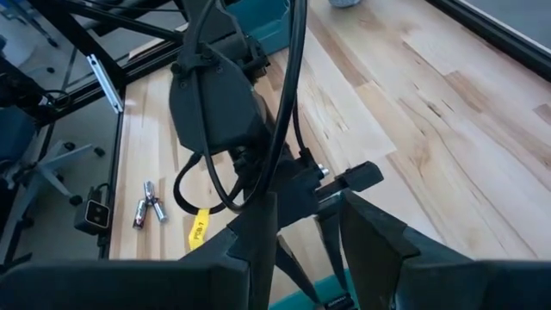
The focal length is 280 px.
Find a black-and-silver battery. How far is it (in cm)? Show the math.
Location: (142, 206)
Edge pixels: (137, 228), (144, 200)
Size in the image = √((144 - 137)² + (228 - 200)²) = 29 px
Physical size ≈ 5.1 cm
Distance = focal length · physical size / size in the image = 280 · 5.1 / 29 = 49.2 cm
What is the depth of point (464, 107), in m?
0.410
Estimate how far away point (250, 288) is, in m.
0.066
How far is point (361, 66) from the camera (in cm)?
52.4
